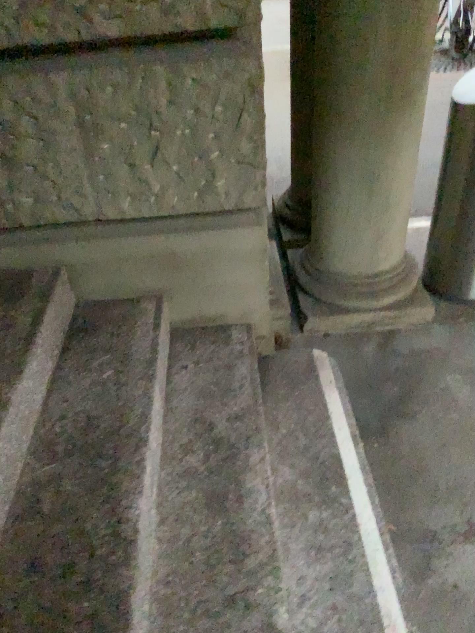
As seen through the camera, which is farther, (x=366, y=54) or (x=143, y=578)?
(x=366, y=54)

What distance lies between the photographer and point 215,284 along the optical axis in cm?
186

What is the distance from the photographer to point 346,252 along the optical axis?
2.24 metres

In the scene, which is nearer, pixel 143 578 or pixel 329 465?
pixel 143 578

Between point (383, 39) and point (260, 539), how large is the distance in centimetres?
158

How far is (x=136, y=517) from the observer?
118cm

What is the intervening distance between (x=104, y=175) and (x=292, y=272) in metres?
1.11

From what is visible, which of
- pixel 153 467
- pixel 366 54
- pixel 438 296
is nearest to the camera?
pixel 153 467

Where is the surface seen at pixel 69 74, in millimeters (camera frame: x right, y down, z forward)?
(-447, -630, 1401)

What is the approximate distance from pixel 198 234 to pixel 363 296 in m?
0.92

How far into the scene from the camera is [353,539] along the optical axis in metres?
1.44

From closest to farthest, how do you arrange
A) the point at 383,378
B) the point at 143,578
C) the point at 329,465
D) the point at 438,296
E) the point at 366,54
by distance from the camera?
the point at 143,578 < the point at 329,465 < the point at 366,54 < the point at 383,378 < the point at 438,296

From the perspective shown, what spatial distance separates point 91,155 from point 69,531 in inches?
39.9

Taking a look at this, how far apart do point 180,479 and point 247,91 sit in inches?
42.7

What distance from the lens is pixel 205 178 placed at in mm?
1610

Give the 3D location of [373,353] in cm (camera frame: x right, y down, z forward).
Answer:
(58, 19, 221)

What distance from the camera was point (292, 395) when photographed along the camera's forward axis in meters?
1.86

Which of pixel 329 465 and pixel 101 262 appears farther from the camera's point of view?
pixel 101 262

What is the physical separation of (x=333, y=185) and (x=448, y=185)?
0.54 meters

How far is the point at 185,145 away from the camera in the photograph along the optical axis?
5.04ft

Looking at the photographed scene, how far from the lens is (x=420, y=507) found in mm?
1649

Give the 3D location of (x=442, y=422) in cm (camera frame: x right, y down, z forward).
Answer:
(74, 41, 189)

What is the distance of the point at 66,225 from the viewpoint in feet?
5.54
